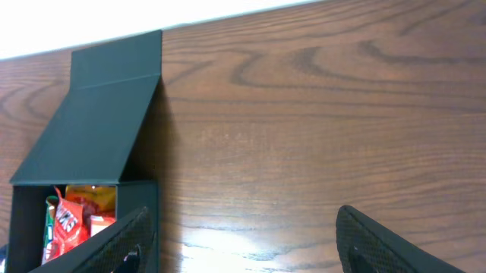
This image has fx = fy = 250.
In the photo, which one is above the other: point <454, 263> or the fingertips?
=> the fingertips
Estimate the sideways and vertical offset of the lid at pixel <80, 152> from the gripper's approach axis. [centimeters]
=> left by 22.8, then down by 9.4
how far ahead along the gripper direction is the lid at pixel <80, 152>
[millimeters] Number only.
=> 230
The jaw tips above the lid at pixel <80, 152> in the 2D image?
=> no
